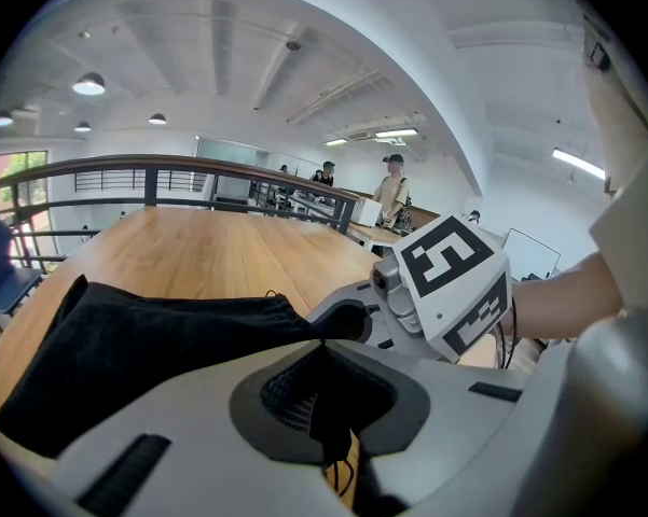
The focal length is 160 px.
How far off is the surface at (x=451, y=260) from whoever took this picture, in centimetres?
9.0 cm.

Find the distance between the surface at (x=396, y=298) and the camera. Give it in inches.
4.8 in.

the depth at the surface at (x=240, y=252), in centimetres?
38.3 cm.

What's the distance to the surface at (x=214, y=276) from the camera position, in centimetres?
26.9 cm.

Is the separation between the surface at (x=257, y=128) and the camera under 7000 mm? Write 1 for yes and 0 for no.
1

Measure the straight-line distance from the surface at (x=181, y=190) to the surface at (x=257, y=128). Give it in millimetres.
3265 mm.

